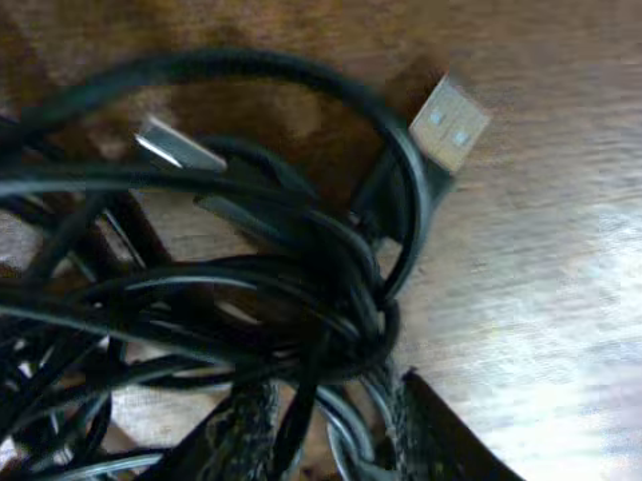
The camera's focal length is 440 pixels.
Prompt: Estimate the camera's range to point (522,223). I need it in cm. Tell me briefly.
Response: In this image, the depth of point (522,223) is roughly 9.2 cm.

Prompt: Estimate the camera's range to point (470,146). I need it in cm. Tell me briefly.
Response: In this image, the depth of point (470,146) is roughly 8.4 cm.

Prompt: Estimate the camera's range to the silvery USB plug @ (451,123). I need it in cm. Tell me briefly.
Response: In this image, the depth of the silvery USB plug @ (451,123) is roughly 8.1 cm.

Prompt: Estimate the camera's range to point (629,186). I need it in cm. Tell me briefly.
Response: In this image, the depth of point (629,186) is roughly 8.9 cm.

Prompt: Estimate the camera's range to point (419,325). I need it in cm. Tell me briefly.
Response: In this image, the depth of point (419,325) is roughly 10.3 cm.

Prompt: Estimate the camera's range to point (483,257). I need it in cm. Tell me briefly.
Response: In this image, the depth of point (483,257) is roughly 9.5 cm.

